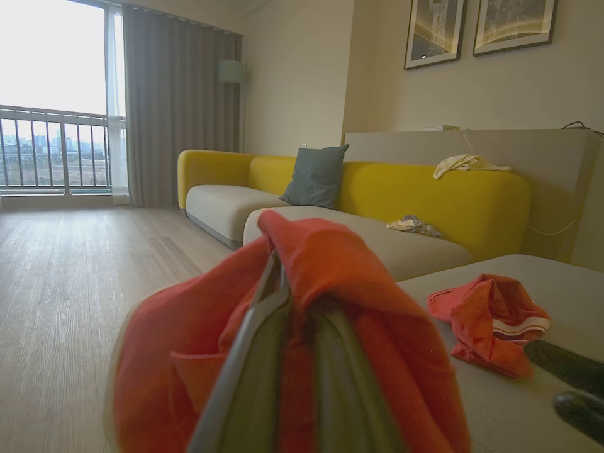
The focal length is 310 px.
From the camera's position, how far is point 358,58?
220.3 centimetres

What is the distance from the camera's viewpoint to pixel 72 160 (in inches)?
113.36

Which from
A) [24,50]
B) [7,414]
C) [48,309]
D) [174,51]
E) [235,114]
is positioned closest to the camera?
[7,414]

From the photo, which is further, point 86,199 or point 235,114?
point 235,114

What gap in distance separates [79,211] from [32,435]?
8.420ft

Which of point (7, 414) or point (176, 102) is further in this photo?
point (176, 102)

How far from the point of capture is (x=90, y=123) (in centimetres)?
287.7

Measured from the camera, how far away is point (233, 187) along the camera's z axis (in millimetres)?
2466

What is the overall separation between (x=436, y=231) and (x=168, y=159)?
286.6 centimetres

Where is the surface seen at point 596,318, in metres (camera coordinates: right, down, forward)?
(0.637, 0.199, 0.638)

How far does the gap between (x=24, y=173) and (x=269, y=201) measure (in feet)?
7.916

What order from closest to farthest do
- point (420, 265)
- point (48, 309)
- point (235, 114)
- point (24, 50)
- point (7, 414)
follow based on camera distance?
point (7, 414), point (420, 265), point (48, 309), point (24, 50), point (235, 114)

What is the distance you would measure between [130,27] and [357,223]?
2927mm

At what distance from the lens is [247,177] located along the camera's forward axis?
284.3cm

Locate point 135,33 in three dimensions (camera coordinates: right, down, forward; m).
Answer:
(-1.563, -1.816, 2.798)

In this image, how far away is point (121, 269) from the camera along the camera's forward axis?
1.611 m

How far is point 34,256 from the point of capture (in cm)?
169.4

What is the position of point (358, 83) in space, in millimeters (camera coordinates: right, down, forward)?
(422, -1063, 2257)

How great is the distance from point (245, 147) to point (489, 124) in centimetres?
255.7

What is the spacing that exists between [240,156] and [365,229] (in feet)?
5.928

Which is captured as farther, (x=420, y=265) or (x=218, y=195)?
(x=218, y=195)

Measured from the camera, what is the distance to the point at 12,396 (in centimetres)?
78.1

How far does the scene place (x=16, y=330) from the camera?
1.045m
